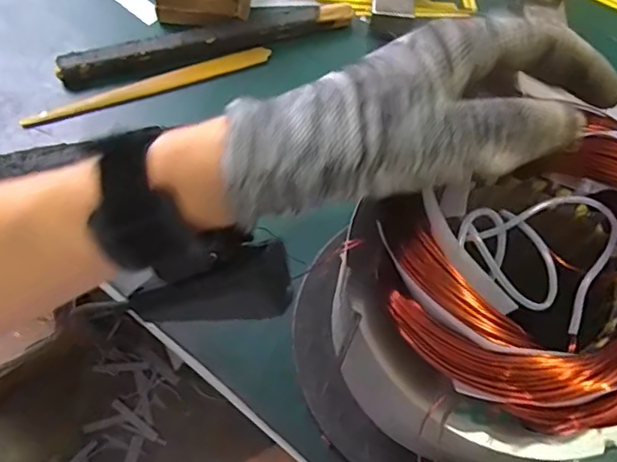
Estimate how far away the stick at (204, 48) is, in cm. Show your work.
Endpoints: (56, 76), (349, 6)
Real span ≈ 26.8 cm
Apparent span = √((349 − 56)² + (76 − 6)²) = 301 px
Focal length ≈ 570 px
Distance = focal length × real span / apparent span = 570 × 26.8 / 301 = 50.8 cm
